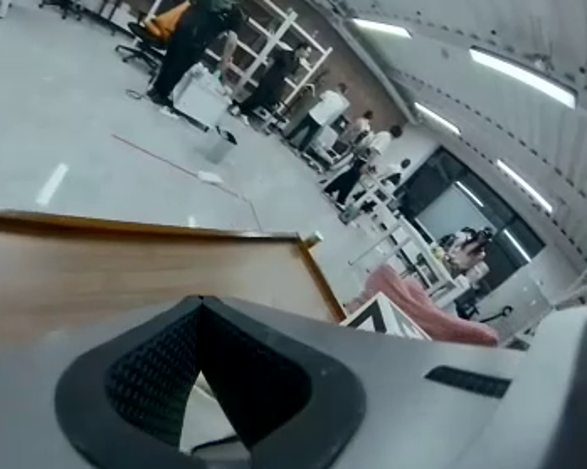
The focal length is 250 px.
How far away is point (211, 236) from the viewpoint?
0.364 m

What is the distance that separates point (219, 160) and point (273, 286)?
189.2cm

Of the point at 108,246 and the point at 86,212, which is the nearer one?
the point at 108,246

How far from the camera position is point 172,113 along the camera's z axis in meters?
2.075

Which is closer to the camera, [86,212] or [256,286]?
[256,286]

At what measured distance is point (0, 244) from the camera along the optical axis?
5.04 inches

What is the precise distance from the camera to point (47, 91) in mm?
932

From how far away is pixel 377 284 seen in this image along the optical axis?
1632 millimetres

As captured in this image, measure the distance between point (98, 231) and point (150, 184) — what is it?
1.280 m

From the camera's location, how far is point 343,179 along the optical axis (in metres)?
4.196

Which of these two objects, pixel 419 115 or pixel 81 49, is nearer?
pixel 81 49

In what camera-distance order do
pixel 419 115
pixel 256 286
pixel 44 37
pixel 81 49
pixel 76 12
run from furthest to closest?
pixel 419 115 → pixel 76 12 → pixel 81 49 → pixel 44 37 → pixel 256 286

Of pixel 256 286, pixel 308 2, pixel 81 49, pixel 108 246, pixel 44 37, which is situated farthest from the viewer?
pixel 308 2

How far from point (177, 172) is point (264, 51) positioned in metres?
3.332

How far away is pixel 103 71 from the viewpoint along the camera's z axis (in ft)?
5.194

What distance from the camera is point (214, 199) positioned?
174.4cm

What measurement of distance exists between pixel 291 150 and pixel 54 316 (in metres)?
5.015

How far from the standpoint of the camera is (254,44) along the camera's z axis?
365.5 centimetres

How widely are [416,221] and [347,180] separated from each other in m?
2.689

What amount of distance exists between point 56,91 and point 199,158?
1.246 meters

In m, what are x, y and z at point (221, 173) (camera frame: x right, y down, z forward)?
(-0.597, -0.508, 2.067)

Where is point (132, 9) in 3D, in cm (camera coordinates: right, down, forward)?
(-230.2, -359.4, 244.1)

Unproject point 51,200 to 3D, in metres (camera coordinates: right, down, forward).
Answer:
(-0.979, -0.091, 0.730)
